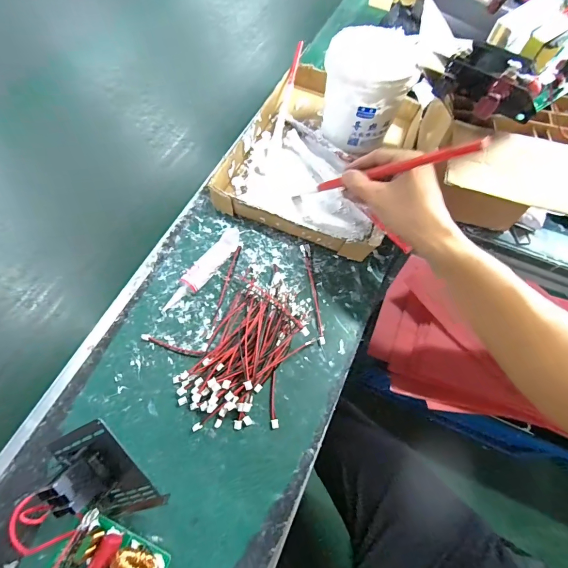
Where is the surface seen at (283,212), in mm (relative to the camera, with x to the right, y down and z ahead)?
(-1, -99, 470)

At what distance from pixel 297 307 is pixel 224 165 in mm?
231

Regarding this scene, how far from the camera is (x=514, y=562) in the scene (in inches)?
16.81

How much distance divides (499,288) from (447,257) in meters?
0.052

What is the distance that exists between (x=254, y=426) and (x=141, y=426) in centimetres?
11.7

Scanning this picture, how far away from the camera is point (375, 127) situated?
19.49 inches

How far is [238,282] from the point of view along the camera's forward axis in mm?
420

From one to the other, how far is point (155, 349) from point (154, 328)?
2.5 cm

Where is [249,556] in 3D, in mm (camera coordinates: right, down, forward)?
(-32, 250, 301)

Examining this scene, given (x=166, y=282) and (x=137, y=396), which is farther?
(x=166, y=282)

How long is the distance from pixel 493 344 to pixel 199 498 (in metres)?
0.323

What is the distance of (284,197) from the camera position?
0.482m

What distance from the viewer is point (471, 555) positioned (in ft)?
1.409

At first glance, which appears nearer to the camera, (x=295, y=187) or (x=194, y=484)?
(x=194, y=484)

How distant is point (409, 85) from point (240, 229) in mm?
284

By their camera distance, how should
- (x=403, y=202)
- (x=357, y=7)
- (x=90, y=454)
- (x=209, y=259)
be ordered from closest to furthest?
(x=90, y=454)
(x=403, y=202)
(x=209, y=259)
(x=357, y=7)

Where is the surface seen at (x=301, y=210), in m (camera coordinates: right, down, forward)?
(0.024, -0.104, 0.476)

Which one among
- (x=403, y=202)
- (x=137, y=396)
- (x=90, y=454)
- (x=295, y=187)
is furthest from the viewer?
(x=295, y=187)

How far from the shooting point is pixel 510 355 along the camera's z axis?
32.4cm

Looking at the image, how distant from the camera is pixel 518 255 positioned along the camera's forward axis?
18.51 inches

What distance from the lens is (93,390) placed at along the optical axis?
356 millimetres

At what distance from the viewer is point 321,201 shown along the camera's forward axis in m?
0.489

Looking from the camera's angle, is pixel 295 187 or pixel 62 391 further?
pixel 295 187
